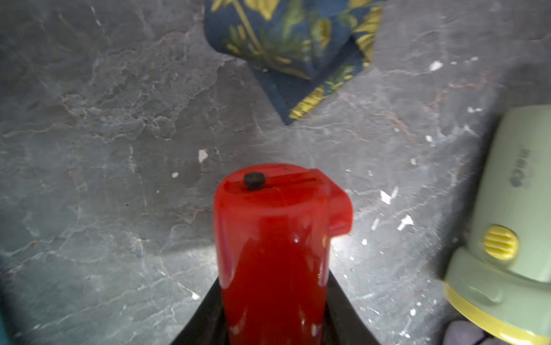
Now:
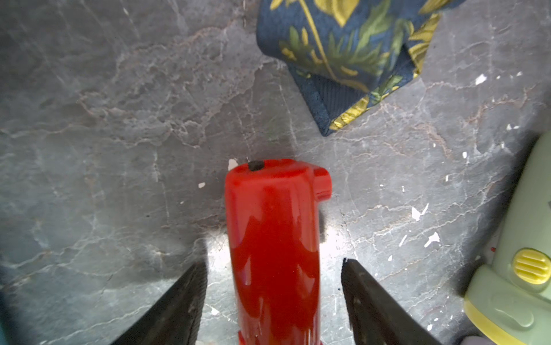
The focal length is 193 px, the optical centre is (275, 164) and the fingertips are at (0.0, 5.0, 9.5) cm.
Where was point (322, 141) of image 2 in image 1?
[286, 129]
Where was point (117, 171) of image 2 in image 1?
[98, 164]
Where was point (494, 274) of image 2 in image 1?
[468, 254]
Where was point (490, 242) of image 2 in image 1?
[466, 224]
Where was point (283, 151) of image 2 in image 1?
[249, 141]
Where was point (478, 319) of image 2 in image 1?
[455, 300]
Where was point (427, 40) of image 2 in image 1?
[372, 31]
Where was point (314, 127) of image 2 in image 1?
[276, 117]
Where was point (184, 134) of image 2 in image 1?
[156, 129]
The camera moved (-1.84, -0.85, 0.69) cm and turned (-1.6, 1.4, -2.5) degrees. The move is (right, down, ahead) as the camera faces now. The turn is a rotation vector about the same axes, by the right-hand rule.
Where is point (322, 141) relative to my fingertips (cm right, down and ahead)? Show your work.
Same point in image 1: (286, 129)
Lens distortion: small
Corrected for the turn = (286, 129) rotated by (1.6, -1.4, 2.5) degrees = (283, 124)
Shift in x = 283 - 322 = -39 px
Pixels from centre = 283 - 275 = 8 px
Depth = (focal length * move right - pixels from centre * move ahead) / shift = (193 * (-1.84) - 8 * 0.69) / (-39) = (-355.12 - 5.52) / (-39) = -360.64 / (-39) = 9.2 cm
Right of the camera = (x - centre x) * depth / focal length = (322 - 275) * 9.2 / 193 = 2.2 cm
Down from the camera = (y - centre y) * depth / focal length = (141 - 164) * 9.2 / 193 = -1.1 cm
Offset = (right, down, depth) - fingertips = (2.2, -1.1, 9.2) - (0.0, 5.0, 9.5) = (2.2, -6.1, -0.3) cm
Between the fingers? no
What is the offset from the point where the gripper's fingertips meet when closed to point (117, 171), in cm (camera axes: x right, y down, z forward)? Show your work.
Same point in image 1: (98, 164)
Lens distortion: small
Corrected for the turn = (98, 164) rotated by (1.6, -1.4, 2.5) degrees = (89, 151)
Shift in x = 89 - 117 = -28 px
Pixels from centre = 89 - 275 = -186 px
Depth = (focal length * move right - pixels from centre * move ahead) / shift = (193 * (-1.84) - (-186) * 0.69) / (-28) = (-355.12 - (-128.34)) / (-28) = -226.78 / (-28) = 8.1 cm
Right of the camera = (x - centre x) * depth / focal length = (117 - 275) * 8.1 / 193 = -6.6 cm
Down from the camera = (y - centre y) * depth / focal length = (171 - 164) * 8.1 / 193 = 0.3 cm
Offset = (right, down, depth) - fingertips = (-6.6, 0.3, 8.1) - (0.0, 5.0, 9.5) = (-6.6, -4.7, -1.4) cm
Between the fingers? no
